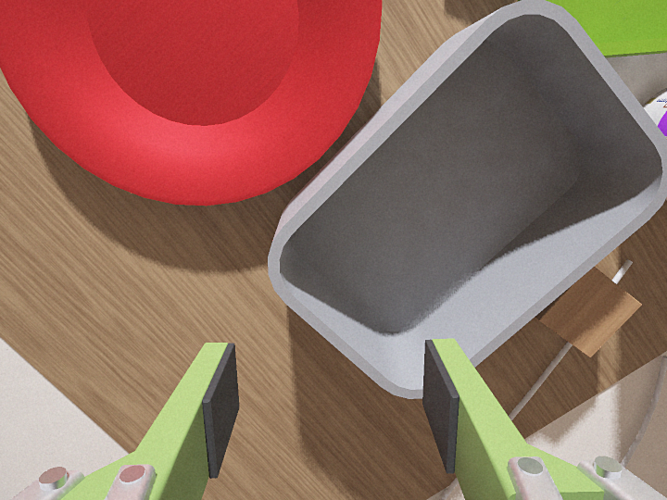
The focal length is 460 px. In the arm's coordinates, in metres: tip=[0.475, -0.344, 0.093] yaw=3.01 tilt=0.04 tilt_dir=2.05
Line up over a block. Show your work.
Block: at (589, 311)
Spot straight below the gripper: (324, 253)
Offset right in the picture ≈ 0.147 m
Offset up in the picture ≈ -0.026 m
Picture right, in the arm's axes = (cos(yaw), sin(yaw)) = (cos(3.01), sin(3.01)) = (-0.991, 0.131)
Picture up, in the arm's axes = (-sin(yaw), cos(yaw)) = (-0.131, -0.991)
Move = offset right × picture right + offset up × picture up = 0.147 × (-0.991, 0.131) + (-0.026) × (-0.131, -0.991) = (-0.142, 0.045) m
New position = tip + move = (0.475, -0.344) + (-0.142, 0.045) = (0.333, -0.299) m
Distance to move = √((-0.142)² + 0.045²) = 0.149 m
Lined up already (within 0.02 m)? 0.149 ≥ 0.02, so no
